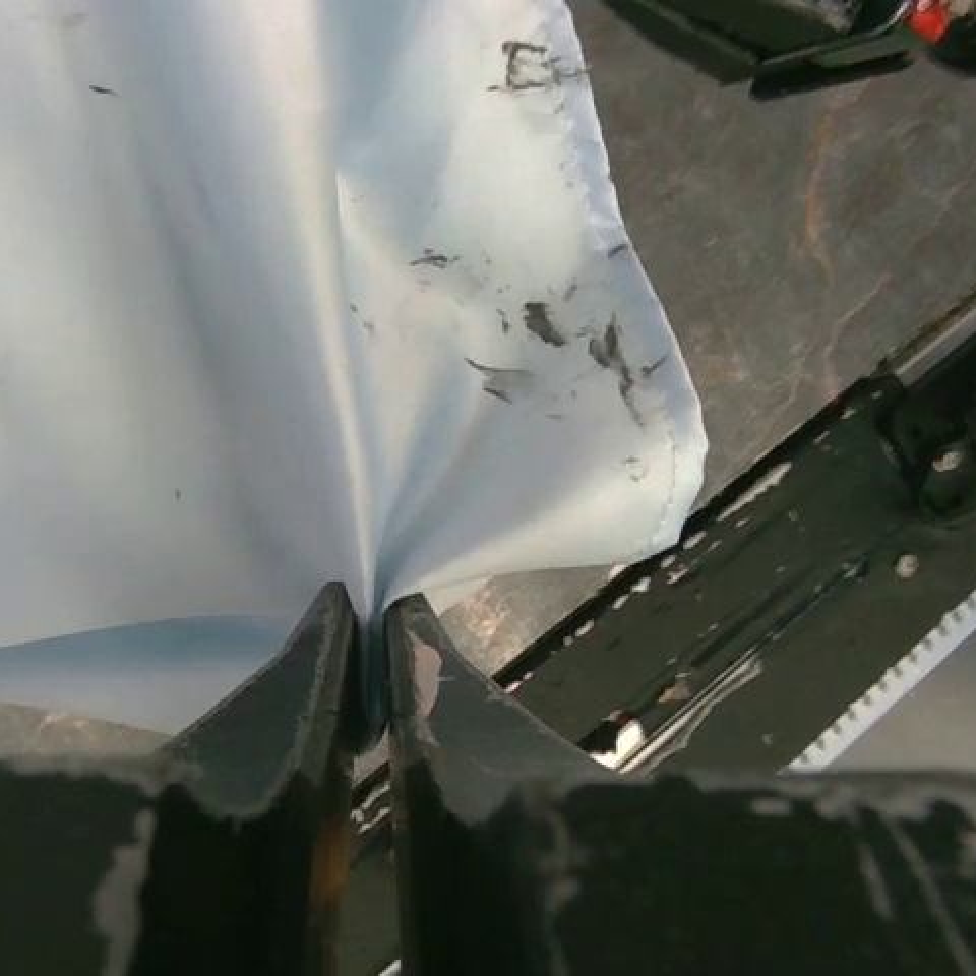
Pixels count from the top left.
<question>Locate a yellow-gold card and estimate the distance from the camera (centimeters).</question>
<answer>I don't see the yellow-gold card anywhere in the frame.</answer>
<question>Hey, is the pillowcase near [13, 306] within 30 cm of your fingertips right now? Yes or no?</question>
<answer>yes</answer>
